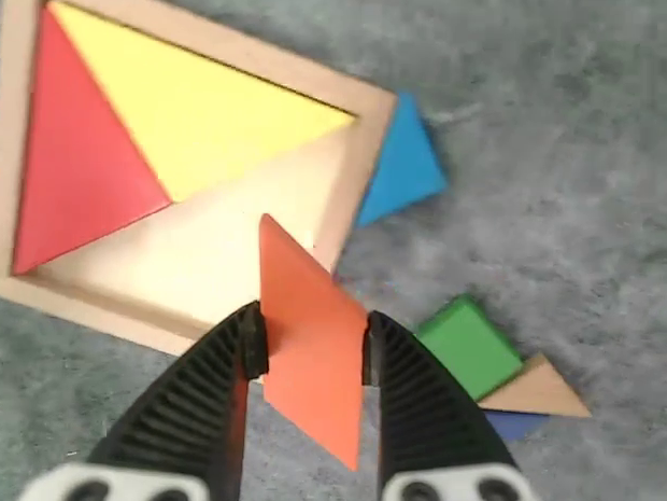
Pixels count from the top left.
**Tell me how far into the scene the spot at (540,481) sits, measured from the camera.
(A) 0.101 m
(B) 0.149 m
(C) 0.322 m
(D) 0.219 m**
(D)

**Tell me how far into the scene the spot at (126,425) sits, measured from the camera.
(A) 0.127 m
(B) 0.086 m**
(B)

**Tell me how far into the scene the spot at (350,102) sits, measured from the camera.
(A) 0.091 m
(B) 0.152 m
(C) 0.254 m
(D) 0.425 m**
(B)

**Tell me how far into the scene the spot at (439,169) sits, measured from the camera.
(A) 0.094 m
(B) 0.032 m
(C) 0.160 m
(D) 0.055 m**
(C)

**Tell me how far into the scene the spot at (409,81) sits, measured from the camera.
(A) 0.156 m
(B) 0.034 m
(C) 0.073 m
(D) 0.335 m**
(A)

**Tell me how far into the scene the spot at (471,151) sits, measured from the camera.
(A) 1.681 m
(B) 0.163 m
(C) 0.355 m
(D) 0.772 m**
(B)

